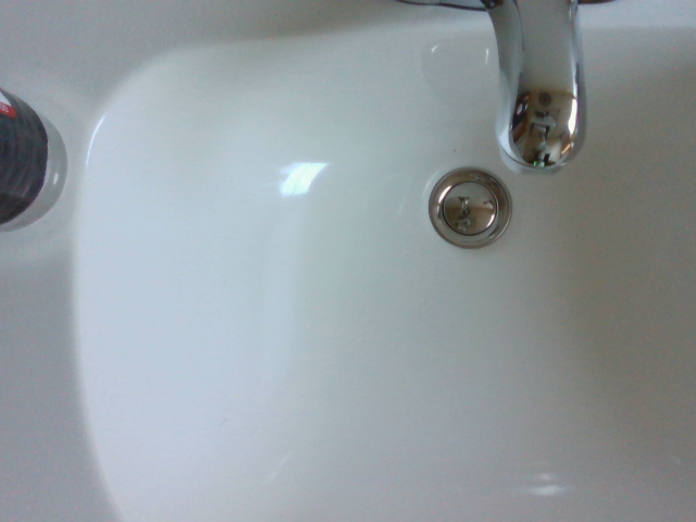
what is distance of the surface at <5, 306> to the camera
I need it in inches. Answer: About 12.8 inches from the camera.
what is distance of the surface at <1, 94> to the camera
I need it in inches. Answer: About 12.1 inches from the camera.
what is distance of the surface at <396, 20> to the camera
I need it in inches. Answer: About 12.8 inches from the camera.
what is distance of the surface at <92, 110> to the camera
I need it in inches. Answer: About 13.0 inches from the camera.
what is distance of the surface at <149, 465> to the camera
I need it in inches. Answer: About 12.5 inches from the camera.
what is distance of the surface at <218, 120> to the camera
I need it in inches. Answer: About 13.2 inches from the camera.
